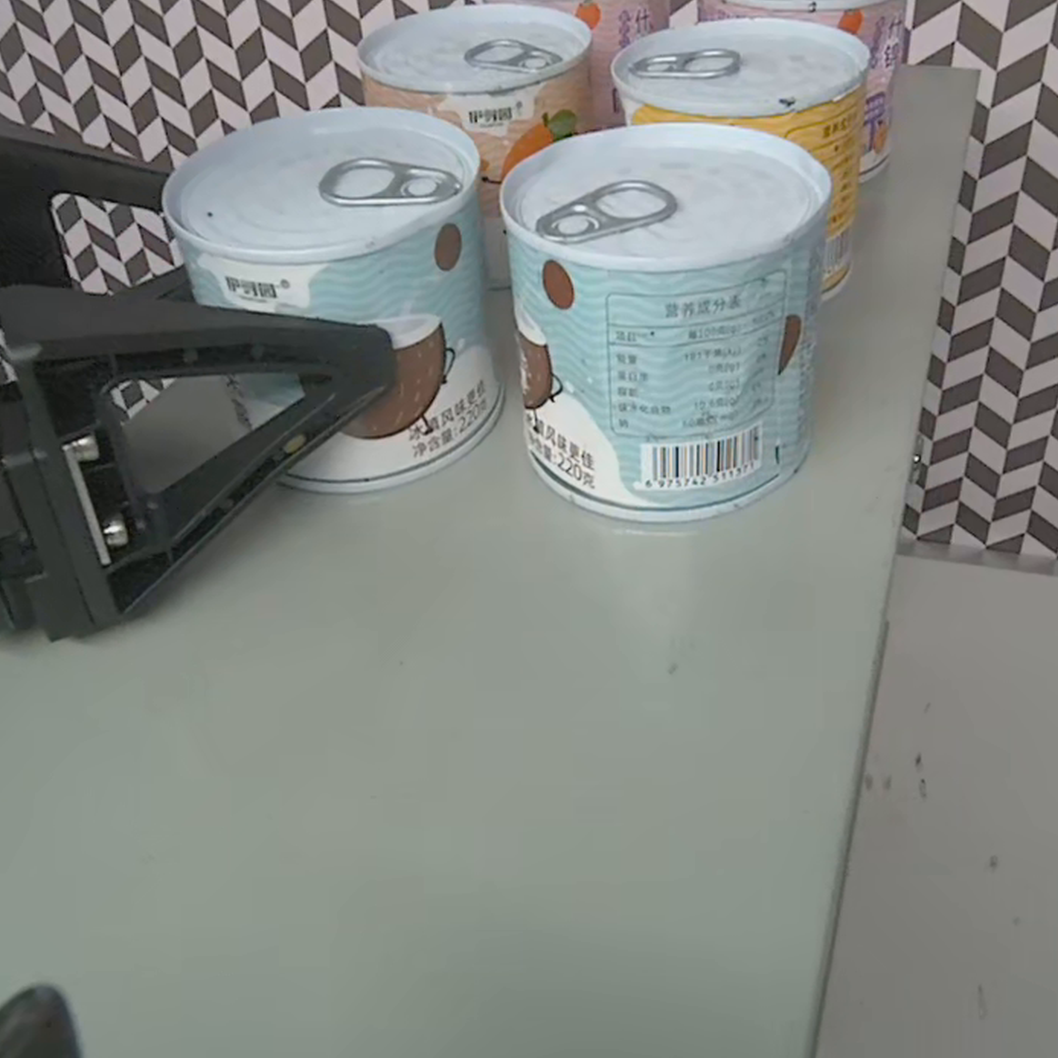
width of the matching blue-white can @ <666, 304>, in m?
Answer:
0.066 m
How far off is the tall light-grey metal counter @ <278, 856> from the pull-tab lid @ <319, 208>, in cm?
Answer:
13.7 cm
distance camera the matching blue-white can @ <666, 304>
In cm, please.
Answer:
20.9 cm
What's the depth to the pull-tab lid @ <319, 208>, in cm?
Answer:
24.1 cm
